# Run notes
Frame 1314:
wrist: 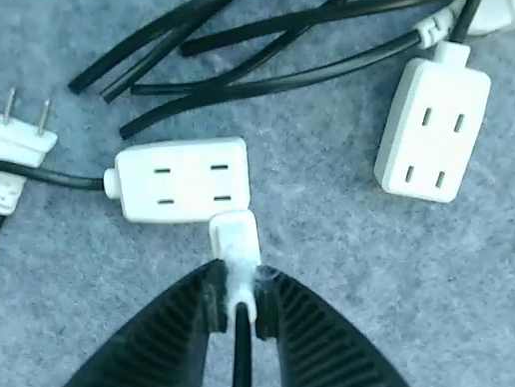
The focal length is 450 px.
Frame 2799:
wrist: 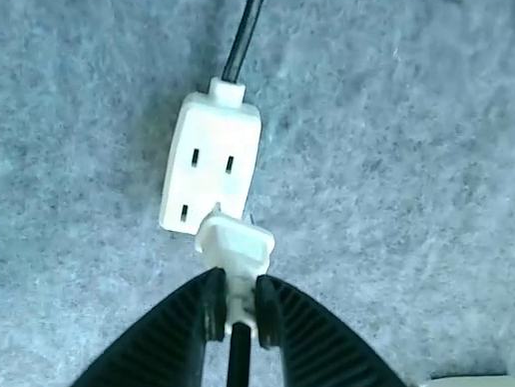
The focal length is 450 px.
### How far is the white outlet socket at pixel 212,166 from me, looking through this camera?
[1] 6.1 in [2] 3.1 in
1

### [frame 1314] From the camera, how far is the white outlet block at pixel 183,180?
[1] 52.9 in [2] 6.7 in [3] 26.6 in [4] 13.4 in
2

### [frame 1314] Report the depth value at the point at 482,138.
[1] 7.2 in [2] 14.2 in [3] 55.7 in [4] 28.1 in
1

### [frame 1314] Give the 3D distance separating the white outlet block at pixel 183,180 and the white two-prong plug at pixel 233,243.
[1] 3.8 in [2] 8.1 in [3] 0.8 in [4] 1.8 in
4

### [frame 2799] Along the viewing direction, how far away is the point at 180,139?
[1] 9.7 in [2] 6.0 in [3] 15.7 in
2

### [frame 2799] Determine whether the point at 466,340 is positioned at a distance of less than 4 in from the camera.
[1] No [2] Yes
1

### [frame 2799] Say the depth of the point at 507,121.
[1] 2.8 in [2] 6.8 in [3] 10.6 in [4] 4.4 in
2

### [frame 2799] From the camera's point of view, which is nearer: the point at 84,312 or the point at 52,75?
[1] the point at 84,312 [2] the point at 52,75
2

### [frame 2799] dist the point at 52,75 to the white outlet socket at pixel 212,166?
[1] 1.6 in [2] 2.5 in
2

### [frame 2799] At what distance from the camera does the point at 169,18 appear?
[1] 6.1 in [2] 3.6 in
1

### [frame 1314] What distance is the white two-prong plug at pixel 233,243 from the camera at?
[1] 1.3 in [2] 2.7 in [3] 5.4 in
3

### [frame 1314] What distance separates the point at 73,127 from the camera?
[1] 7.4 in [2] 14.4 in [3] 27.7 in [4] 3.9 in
1

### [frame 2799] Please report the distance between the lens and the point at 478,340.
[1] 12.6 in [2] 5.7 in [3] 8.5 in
3

